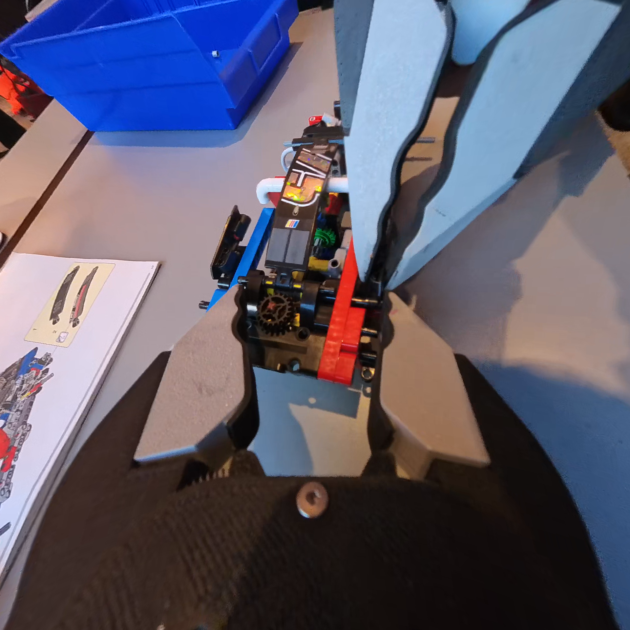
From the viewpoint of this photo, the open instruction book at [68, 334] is 0.229m away.
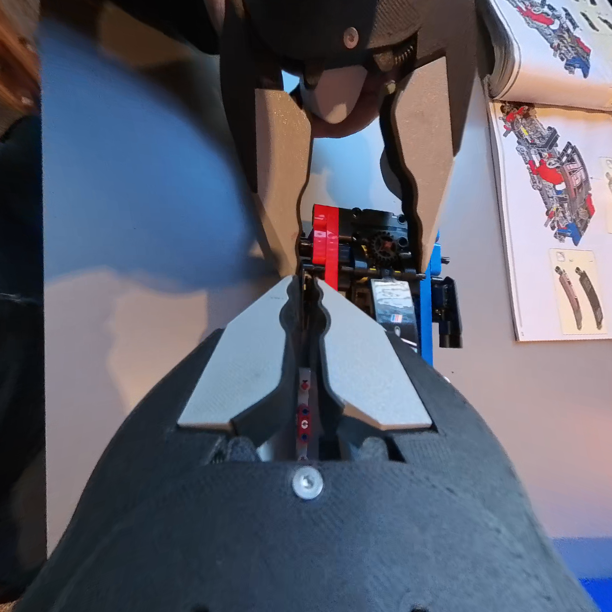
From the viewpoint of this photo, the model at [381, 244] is 0.157m away.
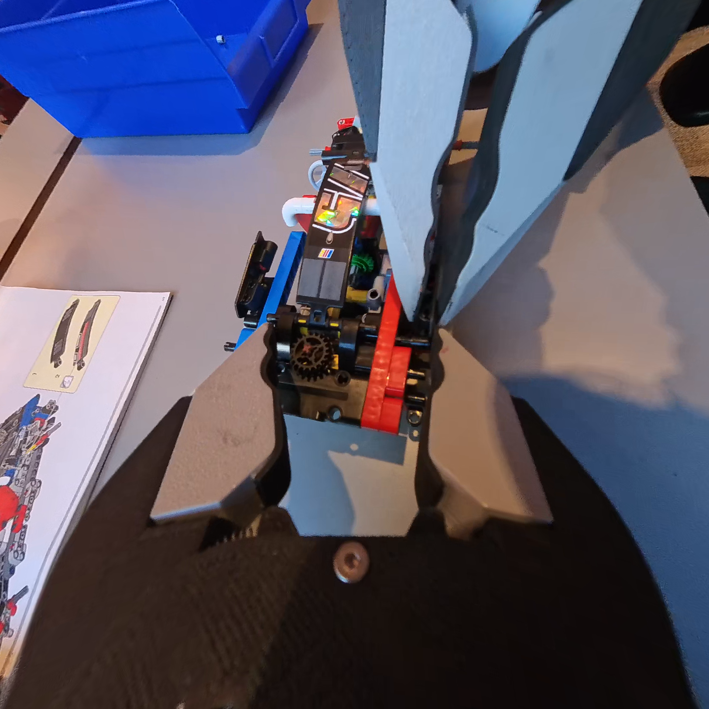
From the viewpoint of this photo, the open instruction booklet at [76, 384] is 0.226m away.
